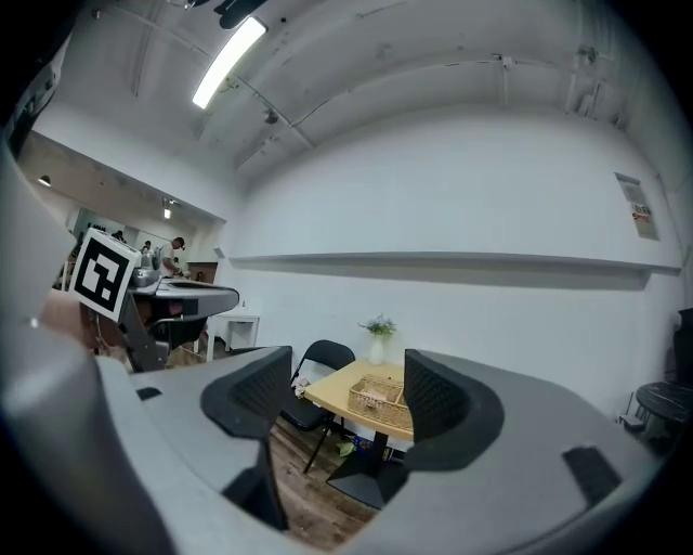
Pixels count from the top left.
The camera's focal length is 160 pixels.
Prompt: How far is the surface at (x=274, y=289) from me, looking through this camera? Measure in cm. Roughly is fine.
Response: roughly 180 cm

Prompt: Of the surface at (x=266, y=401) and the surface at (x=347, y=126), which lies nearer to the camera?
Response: the surface at (x=266, y=401)

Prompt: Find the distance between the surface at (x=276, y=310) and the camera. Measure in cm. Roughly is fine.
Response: roughly 170 cm

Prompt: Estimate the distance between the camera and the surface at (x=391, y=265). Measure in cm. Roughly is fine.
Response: roughly 119 cm

